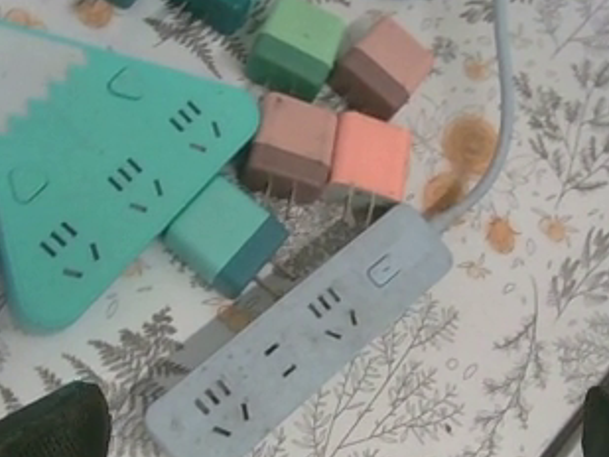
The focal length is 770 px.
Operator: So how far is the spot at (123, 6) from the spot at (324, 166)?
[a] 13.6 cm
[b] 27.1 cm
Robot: a
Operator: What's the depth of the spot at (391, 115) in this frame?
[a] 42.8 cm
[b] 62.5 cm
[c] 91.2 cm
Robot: a
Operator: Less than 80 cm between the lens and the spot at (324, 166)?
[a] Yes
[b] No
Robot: a
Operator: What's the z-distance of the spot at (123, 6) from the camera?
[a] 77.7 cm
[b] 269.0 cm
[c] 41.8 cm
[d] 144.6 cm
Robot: c
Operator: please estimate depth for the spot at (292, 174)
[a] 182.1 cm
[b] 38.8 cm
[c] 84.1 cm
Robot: b
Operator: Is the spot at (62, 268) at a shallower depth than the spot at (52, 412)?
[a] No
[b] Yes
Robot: a
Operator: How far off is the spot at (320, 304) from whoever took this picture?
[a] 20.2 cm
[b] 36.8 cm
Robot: b
